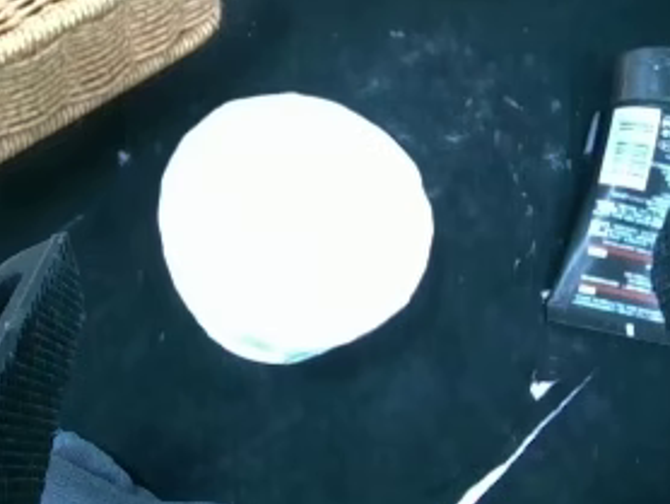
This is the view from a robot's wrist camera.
Looking at the flat white coiled roll, how wide is it? Measure in mm.
105
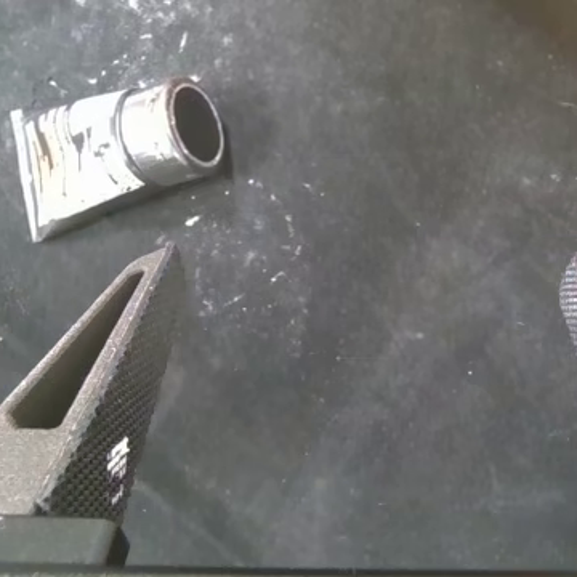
Looking at the tube, how wide is it? Measure in mm.
50
